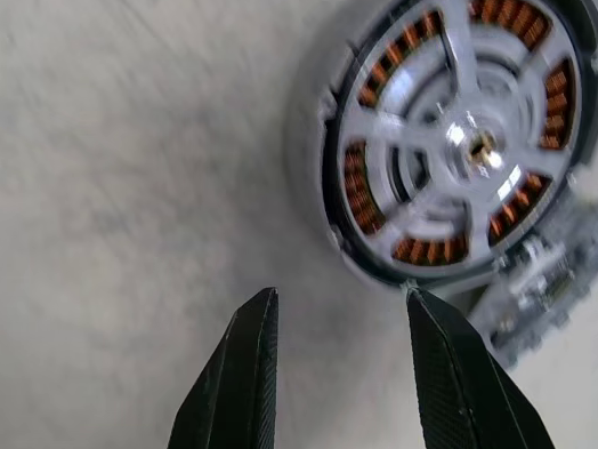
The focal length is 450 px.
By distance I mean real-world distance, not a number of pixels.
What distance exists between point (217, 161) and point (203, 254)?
2.6 centimetres

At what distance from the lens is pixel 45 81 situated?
0.095 metres

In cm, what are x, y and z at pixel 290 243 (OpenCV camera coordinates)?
(-0.3, 0.6, 13.2)

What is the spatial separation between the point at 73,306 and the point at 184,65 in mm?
67

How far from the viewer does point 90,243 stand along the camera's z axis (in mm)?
111

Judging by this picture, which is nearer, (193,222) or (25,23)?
(25,23)

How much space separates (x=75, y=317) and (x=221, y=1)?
0.087 meters

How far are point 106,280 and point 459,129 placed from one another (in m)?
0.100

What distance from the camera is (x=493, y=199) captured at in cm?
13.0

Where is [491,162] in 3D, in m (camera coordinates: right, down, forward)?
(0.053, -0.017, 0.124)

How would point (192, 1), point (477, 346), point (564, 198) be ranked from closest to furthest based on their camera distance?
point (477, 346)
point (192, 1)
point (564, 198)

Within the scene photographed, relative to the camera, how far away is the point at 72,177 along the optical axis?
104 millimetres

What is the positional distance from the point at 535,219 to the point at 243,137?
0.095 m

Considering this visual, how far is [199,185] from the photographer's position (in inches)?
4.62

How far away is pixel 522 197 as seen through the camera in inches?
5.31

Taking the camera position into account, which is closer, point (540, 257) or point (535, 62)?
point (535, 62)

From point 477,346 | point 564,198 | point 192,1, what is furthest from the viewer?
point 564,198

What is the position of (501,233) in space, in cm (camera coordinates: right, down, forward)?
(6.2, 0.3, 13.8)

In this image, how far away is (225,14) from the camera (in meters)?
0.107

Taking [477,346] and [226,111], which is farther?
[226,111]

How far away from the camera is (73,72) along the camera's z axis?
0.319 feet

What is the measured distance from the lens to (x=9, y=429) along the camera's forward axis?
0.118 m

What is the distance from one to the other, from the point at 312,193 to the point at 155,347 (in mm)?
63
